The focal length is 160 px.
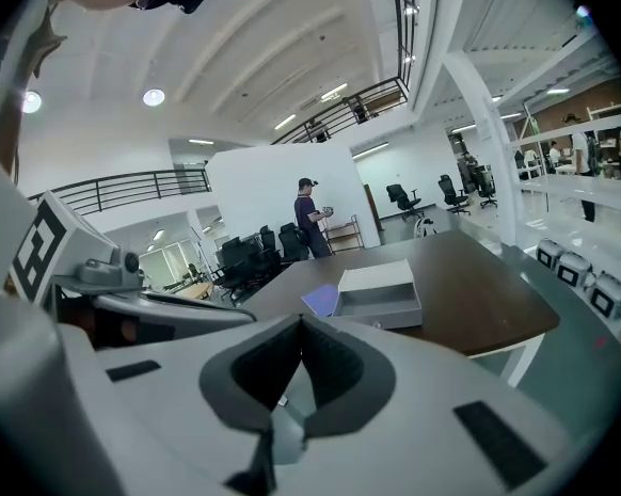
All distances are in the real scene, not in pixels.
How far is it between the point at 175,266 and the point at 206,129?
710.7 centimetres

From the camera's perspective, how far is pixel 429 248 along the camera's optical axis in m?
0.72

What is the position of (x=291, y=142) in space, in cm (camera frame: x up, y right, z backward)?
(349.7, -59.3, -468.1)

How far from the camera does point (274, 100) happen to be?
16.522 ft

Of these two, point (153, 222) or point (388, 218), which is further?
point (388, 218)

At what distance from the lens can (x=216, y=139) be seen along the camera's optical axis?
15.219 ft

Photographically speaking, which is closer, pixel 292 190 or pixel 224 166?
pixel 292 190

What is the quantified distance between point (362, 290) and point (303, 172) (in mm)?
2953

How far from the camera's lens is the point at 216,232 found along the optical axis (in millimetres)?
7890

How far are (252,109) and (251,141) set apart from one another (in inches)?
54.94

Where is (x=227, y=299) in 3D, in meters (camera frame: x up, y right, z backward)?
(-1.114, -1.746, -3.134)

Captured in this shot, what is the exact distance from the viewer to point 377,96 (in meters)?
3.12

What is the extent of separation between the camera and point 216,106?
4.10m

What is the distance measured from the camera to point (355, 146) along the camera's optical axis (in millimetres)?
3868

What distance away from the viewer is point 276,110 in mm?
5708

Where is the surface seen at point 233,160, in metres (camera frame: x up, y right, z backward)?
(2.240, -1.981, -3.533)

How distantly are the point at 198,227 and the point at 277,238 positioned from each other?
7.606ft

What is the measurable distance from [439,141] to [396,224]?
306.7 centimetres

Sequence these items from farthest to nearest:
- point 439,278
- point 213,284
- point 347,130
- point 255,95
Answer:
point 255,95 > point 347,130 > point 213,284 > point 439,278

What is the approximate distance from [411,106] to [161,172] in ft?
21.46

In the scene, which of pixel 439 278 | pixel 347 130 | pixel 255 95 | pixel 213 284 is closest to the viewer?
pixel 439 278

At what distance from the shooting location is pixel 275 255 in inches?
121.84

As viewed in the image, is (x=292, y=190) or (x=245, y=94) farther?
(x=245, y=94)
